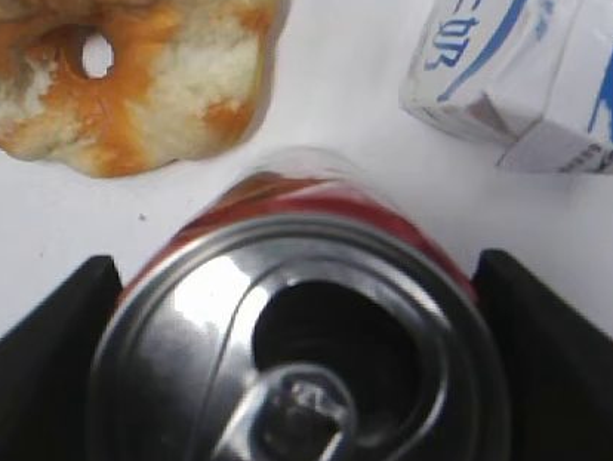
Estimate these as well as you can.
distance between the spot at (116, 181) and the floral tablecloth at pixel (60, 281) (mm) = not in this picture
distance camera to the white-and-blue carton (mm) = 129
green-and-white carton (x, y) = not in the image
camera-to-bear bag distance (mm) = can't see any bear bag
